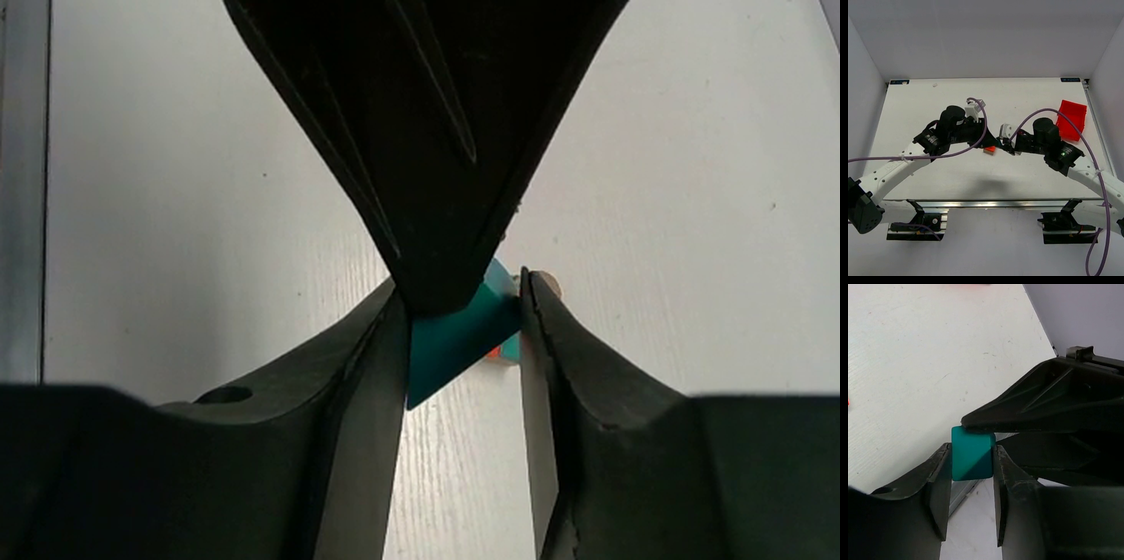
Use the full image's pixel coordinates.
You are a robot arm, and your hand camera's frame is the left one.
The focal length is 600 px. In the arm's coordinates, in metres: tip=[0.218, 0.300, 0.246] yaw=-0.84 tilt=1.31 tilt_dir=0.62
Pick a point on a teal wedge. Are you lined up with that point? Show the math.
Teal wedge: pixel (450, 352)
Where the gripper would land if it went straight down: (466, 285)
Gap right in the image ≈ -0.006 m
Gap up in the image ≈ -0.017 m
Image right, in the arm's axes = (cos(yaw), sin(yaw)) = (cos(-0.84), sin(-0.84)) = (0.667, -0.745)
Image up, in the arm's axes = (-sin(yaw), cos(yaw)) = (0.745, 0.667)
Move = gap right · image right + gap up · image up = -0.006 · (0.667, -0.745) + (-0.017) · (0.745, 0.667) = (-0.017, -0.007) m
New position = tip + move = (0.218, 0.300) + (-0.017, -0.007) = (0.201, 0.293) m
Distance to move = √((-0.017)² + (-0.007)²) = 0.018 m
Lined up (within 0.02 m)? 0.018 < 0.02, so yes
